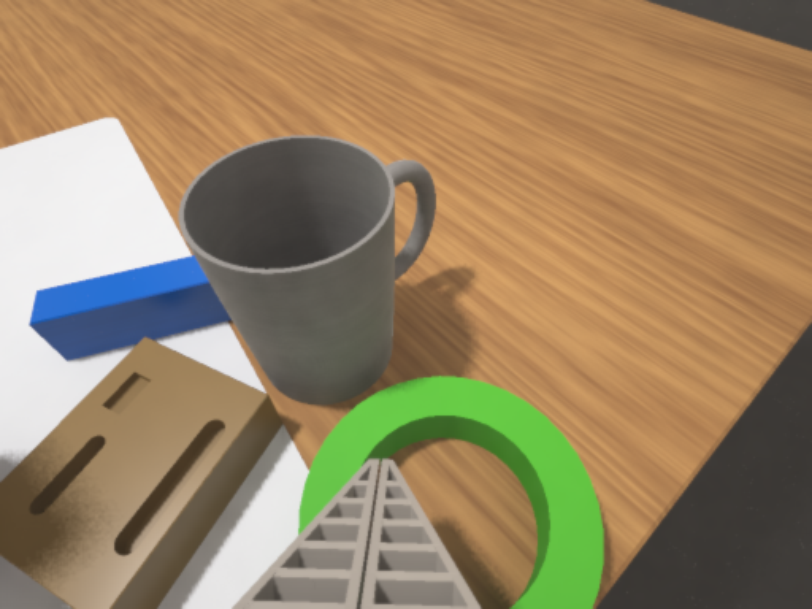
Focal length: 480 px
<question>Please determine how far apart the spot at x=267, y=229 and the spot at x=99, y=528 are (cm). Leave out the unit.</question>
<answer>13.8</answer>
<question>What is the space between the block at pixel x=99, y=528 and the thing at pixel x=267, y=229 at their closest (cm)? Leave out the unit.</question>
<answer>1.1</answer>
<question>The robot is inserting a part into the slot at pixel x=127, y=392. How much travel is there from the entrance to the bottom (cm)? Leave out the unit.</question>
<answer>0.4</answer>
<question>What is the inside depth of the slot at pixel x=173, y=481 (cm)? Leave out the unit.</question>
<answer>0.8</answer>
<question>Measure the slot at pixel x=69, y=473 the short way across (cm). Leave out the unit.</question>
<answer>0.8</answer>
